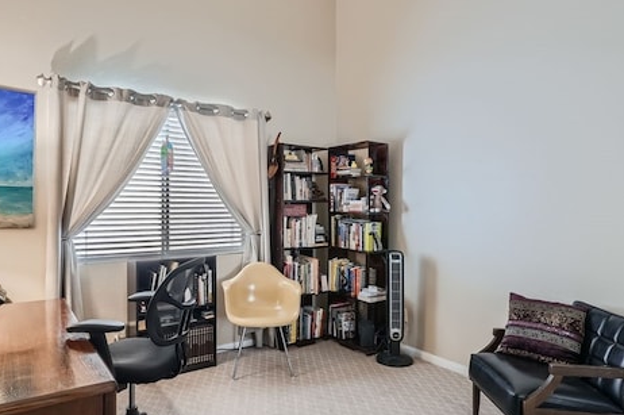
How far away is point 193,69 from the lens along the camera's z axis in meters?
3.52

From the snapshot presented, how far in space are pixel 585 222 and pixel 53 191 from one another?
354 cm

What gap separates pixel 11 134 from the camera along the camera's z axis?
2.62 metres

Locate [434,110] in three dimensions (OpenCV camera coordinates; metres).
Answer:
(1.04, -0.83, 3.57)

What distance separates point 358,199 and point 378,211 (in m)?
0.24

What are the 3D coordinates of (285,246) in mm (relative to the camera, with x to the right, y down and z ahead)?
(-255, 371, 3778)

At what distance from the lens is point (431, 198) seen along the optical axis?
11.8ft

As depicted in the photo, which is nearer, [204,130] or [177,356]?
[177,356]

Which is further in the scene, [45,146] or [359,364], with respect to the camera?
[359,364]

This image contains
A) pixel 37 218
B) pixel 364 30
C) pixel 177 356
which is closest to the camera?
pixel 177 356

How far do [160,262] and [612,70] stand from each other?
11.0 feet

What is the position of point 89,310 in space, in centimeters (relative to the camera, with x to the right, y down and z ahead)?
(-170, 78, 295)

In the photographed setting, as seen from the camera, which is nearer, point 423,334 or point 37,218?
point 37,218

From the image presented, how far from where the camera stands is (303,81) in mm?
4262

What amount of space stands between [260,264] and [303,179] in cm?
98

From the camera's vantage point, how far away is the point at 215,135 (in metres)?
3.57

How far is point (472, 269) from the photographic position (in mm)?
3280

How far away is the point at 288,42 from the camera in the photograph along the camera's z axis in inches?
164

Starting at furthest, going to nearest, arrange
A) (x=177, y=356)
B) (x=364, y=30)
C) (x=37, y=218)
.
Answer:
(x=364, y=30)
(x=37, y=218)
(x=177, y=356)

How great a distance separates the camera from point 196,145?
3477 mm

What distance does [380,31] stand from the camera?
405cm

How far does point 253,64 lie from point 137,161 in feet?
4.97

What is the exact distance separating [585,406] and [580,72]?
1994 millimetres
